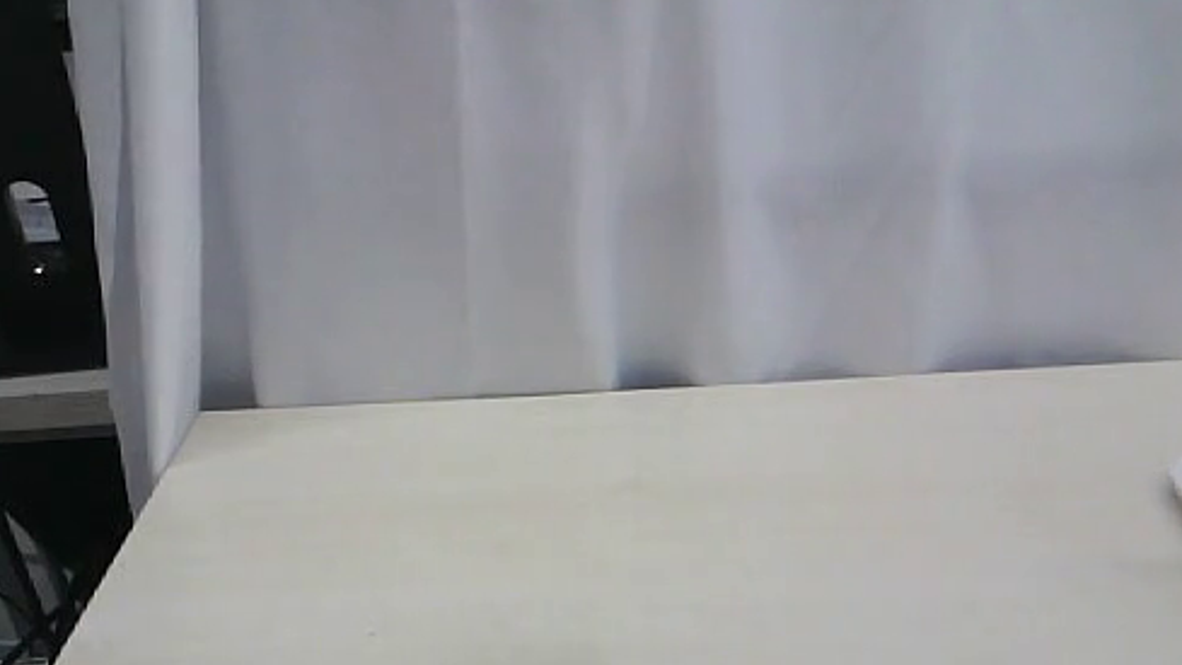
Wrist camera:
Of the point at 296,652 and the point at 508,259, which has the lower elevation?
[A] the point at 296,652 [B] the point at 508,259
[A] the point at 296,652
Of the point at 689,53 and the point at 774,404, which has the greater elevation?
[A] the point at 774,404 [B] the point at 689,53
[B] the point at 689,53
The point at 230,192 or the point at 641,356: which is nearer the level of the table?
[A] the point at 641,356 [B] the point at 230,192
[A] the point at 641,356
